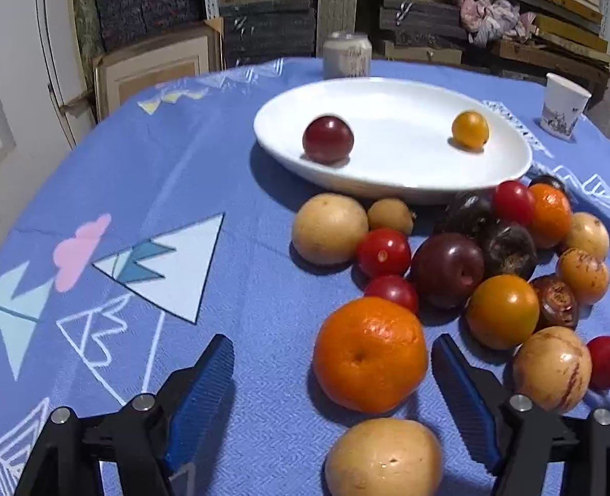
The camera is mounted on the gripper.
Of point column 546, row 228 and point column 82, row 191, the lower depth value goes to point column 546, row 228.
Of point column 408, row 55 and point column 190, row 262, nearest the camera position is point column 190, row 262.
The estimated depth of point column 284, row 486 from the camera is 4 in.
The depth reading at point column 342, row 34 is 14 in.
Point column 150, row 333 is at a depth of 6 in.
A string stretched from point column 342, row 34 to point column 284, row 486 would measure 18 in.
